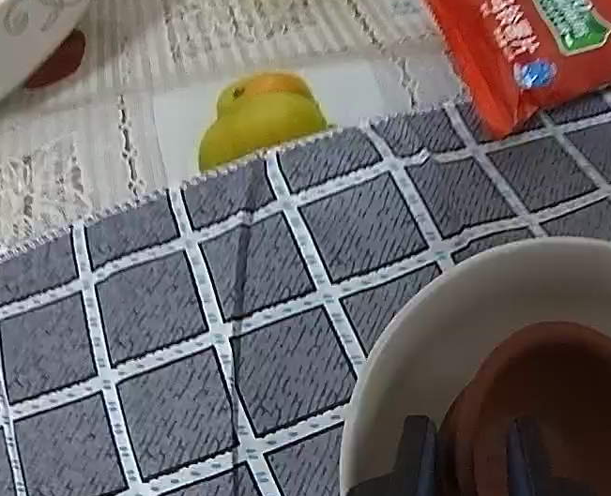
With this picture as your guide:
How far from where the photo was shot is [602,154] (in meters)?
0.230

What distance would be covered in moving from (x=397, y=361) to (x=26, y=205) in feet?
0.572

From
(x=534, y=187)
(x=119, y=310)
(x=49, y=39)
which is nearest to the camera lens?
(x=119, y=310)

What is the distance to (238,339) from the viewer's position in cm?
18.8

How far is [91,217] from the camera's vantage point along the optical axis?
0.716 feet

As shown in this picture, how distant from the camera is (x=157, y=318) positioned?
0.194 metres

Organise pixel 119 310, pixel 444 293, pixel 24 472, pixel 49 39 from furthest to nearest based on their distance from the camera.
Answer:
pixel 49 39 → pixel 119 310 → pixel 24 472 → pixel 444 293

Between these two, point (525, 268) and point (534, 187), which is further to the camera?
point (534, 187)

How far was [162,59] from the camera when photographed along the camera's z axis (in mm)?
271

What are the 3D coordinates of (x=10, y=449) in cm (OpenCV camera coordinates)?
(-10.6, 6.4, 17.2)

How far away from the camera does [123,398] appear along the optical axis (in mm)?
180

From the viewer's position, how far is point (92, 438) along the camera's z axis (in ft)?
0.574

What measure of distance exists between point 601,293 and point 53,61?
0.930ft

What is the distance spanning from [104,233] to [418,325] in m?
0.135

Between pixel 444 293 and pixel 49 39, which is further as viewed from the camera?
pixel 49 39

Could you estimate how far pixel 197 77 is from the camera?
260mm

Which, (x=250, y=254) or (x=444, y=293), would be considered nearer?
(x=444, y=293)

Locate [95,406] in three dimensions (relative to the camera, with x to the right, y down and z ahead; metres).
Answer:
(-0.073, 0.050, 0.181)

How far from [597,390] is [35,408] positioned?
175 mm

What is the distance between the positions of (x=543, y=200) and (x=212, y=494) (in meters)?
0.163

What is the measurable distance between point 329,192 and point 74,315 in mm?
105

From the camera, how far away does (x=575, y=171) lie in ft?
0.734

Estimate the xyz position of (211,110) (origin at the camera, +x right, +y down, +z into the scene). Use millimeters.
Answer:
(-42, -58, 242)
